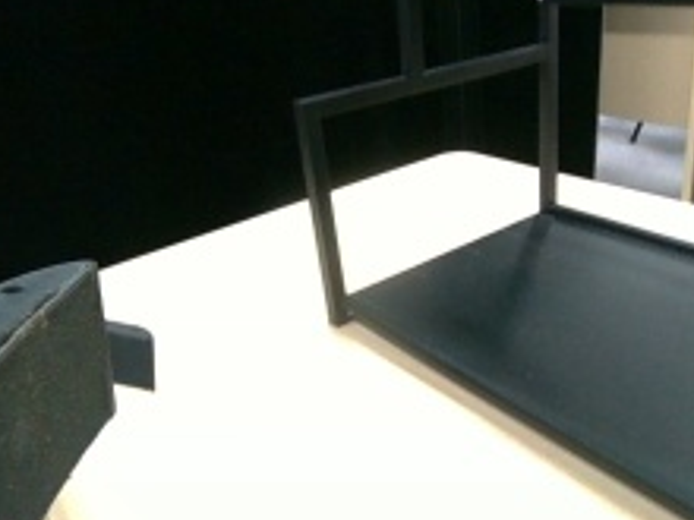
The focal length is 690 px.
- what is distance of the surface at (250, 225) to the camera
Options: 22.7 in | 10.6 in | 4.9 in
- 22.7 in
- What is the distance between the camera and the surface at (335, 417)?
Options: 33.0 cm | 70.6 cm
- 33.0 cm
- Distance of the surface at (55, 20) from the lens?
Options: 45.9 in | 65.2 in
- 45.9 in
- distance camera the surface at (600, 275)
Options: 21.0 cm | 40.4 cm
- 40.4 cm
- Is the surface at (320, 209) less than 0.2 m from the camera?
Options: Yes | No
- No
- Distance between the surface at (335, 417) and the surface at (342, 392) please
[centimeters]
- 1.9 cm
